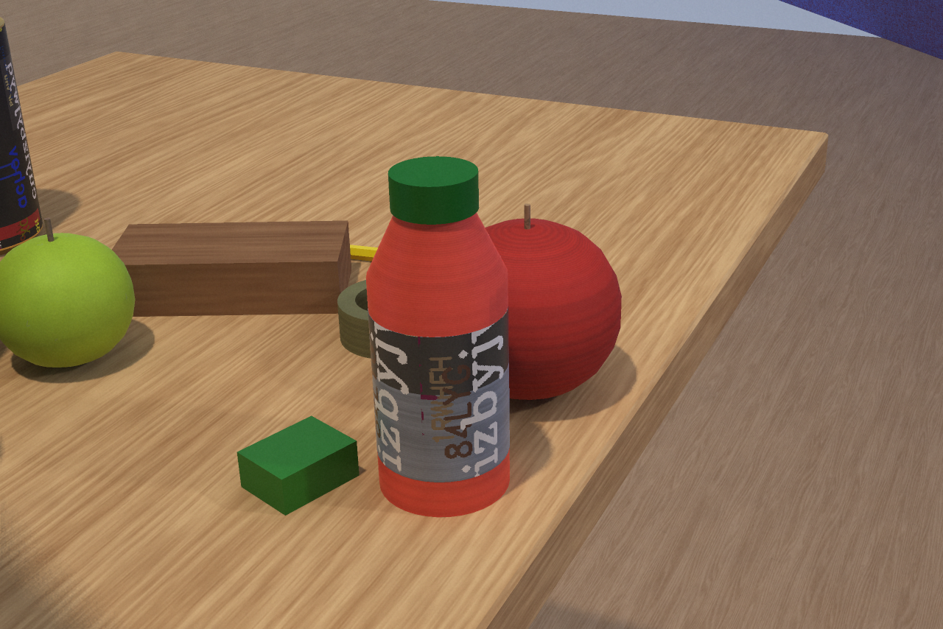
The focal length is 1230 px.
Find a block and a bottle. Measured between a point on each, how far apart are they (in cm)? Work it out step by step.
Block: pixel (298, 465), depth ≈ 44.4 cm
Bottle: pixel (439, 345), depth ≈ 40.9 cm
Gap across the image ≈ 6.8 cm
Depth gap = 44.4 − 40.9 = 3.5 cm
Distance = √(gap across the image² + depth gap²) = √(6.8² + 3.5²) = 7.6 cm
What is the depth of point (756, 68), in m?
4.225
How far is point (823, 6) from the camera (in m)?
4.883
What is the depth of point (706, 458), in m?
2.051
